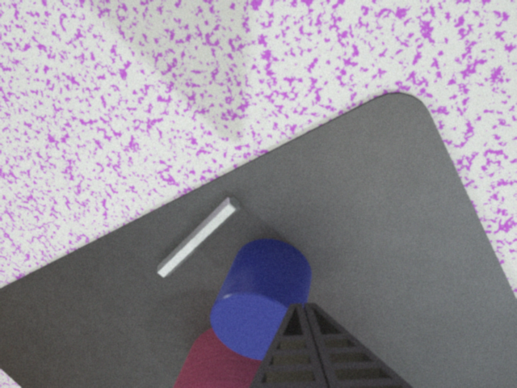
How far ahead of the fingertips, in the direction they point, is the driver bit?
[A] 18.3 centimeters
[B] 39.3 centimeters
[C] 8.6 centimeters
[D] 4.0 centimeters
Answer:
C
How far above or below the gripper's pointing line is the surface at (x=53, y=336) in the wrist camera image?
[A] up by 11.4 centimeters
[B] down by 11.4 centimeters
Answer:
B
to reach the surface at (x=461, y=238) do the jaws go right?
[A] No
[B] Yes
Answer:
B
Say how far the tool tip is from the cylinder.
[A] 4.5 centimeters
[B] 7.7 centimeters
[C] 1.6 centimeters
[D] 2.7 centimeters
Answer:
A
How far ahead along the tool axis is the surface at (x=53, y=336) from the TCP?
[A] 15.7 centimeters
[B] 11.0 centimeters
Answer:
A
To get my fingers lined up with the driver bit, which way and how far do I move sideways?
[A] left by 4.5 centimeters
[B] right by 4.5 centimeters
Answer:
A
